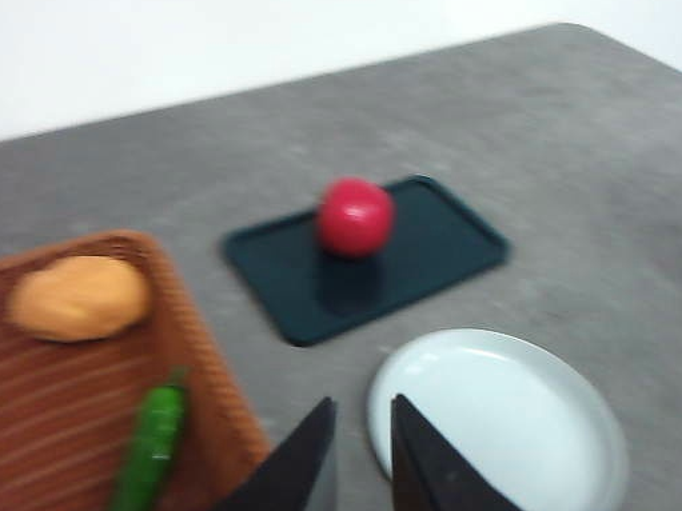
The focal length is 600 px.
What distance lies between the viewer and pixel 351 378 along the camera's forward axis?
1.645 ft

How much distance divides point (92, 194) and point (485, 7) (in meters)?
0.721

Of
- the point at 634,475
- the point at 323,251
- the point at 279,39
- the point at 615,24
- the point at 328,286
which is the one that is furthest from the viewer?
the point at 615,24

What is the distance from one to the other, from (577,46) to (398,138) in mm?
488

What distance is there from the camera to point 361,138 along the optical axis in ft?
2.599

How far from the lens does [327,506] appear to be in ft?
0.338

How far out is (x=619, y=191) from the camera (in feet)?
2.414

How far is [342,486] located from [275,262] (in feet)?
0.789

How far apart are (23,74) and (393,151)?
1.421ft

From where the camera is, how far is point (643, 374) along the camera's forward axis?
0.524 metres

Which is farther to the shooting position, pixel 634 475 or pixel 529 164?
pixel 529 164

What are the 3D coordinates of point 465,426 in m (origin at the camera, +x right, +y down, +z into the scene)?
(0.097, 0.133, 0.467)

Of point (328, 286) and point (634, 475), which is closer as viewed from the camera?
point (634, 475)

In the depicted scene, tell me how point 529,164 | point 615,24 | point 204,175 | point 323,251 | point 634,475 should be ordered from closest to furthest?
point 634,475
point 323,251
point 204,175
point 529,164
point 615,24

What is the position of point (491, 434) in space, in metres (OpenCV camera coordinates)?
(0.117, 0.139, 0.463)

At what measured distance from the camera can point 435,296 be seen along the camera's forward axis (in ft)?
1.902

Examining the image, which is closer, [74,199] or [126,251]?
[126,251]

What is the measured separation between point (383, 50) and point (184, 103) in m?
0.333

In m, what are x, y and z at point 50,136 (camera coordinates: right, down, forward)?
(-0.344, -0.141, 0.740)

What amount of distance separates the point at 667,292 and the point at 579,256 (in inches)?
3.60

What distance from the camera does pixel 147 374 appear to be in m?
0.481

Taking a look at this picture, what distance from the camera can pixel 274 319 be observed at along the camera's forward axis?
53.9 cm

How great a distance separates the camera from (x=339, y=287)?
57.6 cm
